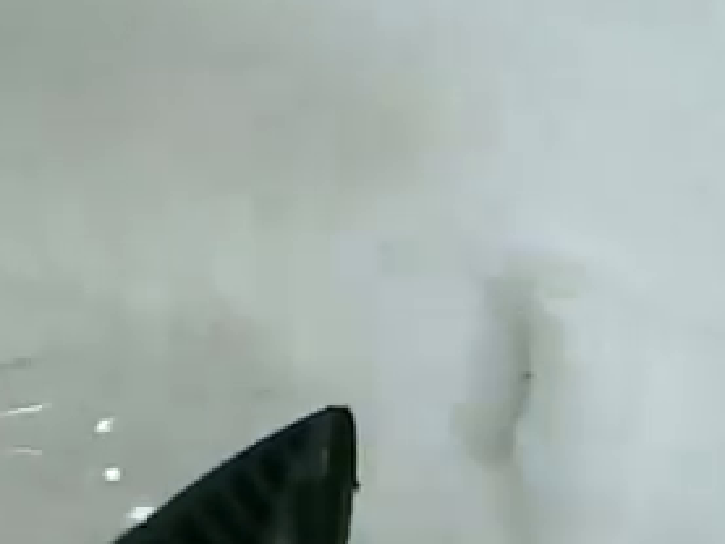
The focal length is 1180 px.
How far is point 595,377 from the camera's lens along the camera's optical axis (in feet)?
0.638

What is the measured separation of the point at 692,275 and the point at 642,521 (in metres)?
0.050

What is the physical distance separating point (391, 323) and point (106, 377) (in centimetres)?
5.0

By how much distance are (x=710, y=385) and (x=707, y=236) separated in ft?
0.091

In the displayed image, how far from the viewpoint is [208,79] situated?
0.177 metres

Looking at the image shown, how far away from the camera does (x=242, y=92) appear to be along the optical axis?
0.582 feet

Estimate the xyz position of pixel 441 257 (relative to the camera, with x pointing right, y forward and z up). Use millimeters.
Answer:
(12, 187, 2)

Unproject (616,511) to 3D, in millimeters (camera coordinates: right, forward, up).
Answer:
(45, 207, -43)

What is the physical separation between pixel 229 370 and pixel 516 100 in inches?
2.65

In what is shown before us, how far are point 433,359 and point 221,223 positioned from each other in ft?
0.136

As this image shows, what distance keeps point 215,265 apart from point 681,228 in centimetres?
7.4

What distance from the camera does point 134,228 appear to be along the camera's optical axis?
0.190 metres

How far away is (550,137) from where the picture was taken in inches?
6.92

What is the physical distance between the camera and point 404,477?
20.8 centimetres

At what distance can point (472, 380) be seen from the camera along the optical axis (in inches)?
7.75

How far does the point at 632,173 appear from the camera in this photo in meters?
0.177

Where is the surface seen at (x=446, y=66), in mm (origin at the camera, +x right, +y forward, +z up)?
(12, 172, 30)

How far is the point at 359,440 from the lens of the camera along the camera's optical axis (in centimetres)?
20.5
